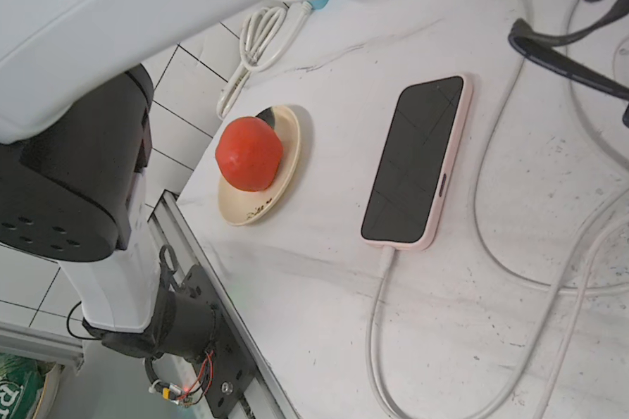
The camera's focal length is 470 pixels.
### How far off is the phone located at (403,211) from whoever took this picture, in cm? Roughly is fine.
41cm

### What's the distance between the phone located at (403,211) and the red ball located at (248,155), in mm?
213mm

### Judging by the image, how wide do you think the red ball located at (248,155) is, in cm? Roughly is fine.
7cm

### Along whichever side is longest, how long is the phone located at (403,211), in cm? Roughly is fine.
15cm

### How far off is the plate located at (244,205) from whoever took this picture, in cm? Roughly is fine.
58cm

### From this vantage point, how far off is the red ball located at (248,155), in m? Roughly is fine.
0.54m

